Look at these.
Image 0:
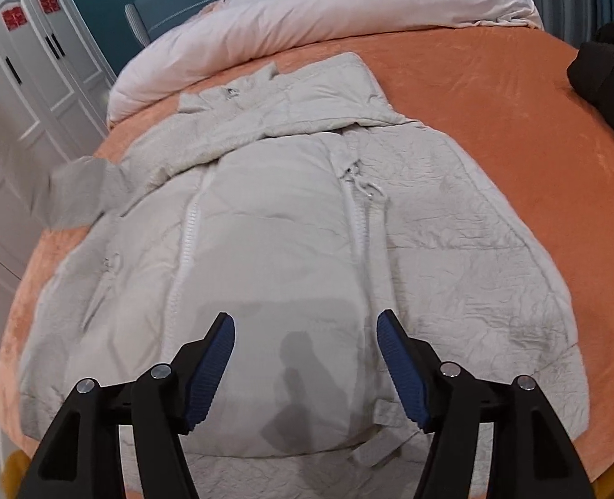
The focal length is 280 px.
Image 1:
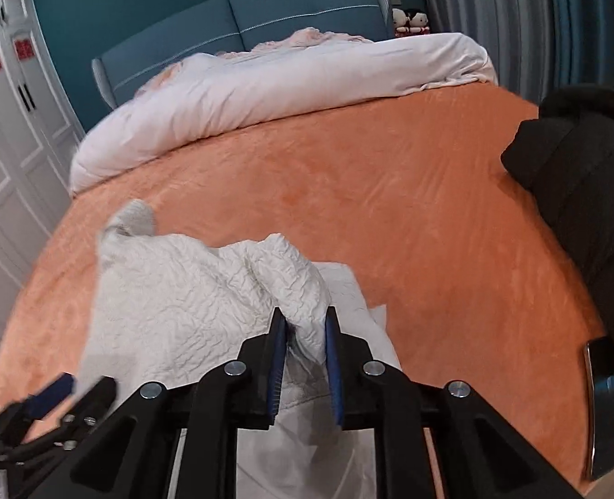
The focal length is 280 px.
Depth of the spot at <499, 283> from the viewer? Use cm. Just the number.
26.6
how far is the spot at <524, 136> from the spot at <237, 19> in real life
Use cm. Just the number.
157.9
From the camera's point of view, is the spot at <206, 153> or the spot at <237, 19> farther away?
spot at <237, 19>
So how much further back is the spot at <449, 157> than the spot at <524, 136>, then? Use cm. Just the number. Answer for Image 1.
13.5
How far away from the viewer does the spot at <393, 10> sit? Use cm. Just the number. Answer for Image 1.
118.4
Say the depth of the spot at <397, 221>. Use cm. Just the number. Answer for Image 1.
36.8
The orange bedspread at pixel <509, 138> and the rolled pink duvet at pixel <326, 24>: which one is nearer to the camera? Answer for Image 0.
orange bedspread
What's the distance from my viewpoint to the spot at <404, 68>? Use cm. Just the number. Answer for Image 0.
39.1
